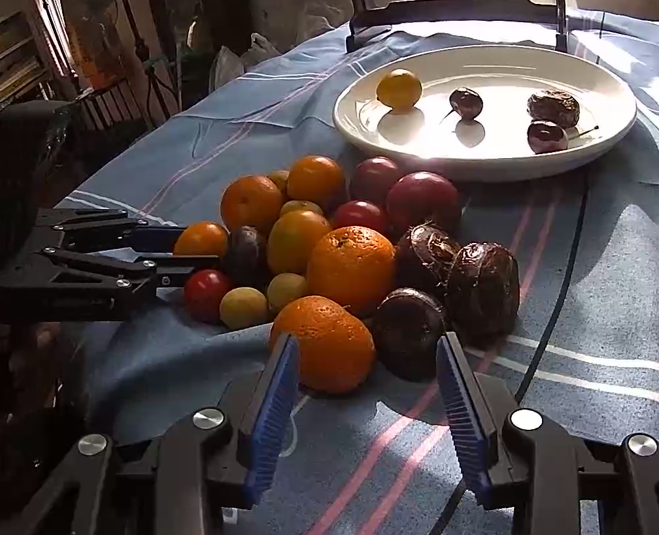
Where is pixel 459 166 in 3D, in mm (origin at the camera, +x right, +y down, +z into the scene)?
(76, -58, 221)

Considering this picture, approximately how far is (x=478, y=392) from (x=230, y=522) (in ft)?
0.350

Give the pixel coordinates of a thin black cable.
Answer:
[559, 300]

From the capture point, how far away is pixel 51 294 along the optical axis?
161 mm

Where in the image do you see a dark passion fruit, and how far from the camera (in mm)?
(409,329), 160 mm

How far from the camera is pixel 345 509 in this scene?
12.2 cm

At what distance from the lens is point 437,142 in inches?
11.62

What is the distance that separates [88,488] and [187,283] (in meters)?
0.167

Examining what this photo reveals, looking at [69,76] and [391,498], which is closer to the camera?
[391,498]

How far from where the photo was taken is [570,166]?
0.209 m

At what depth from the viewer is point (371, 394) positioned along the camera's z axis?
162 mm

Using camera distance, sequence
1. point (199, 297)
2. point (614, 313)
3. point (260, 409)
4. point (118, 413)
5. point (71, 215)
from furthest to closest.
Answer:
point (71, 215) > point (199, 297) > point (118, 413) > point (614, 313) > point (260, 409)

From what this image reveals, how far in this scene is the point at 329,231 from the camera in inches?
8.73

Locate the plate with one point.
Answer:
(615, 123)

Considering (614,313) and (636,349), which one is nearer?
(636,349)

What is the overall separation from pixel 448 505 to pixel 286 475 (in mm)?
60

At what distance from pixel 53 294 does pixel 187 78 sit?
191.4 centimetres

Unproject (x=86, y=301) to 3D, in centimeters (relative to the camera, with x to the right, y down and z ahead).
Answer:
(-11.9, 1.8, 17.1)

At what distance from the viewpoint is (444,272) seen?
0.559 ft

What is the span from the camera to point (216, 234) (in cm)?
24.2
